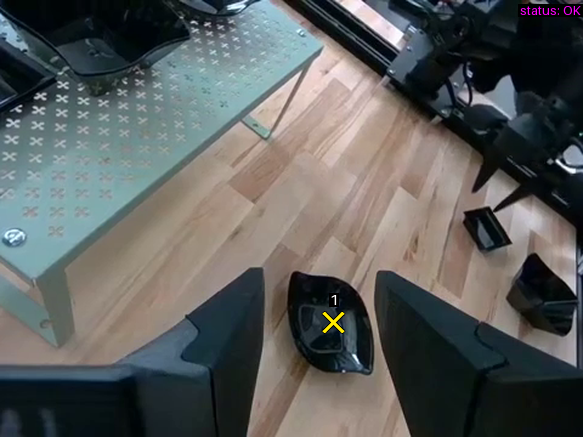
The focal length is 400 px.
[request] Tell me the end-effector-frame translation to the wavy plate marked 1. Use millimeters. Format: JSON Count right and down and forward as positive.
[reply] {"right_mm": 28, "down_mm": 159, "forward_mm": 218}
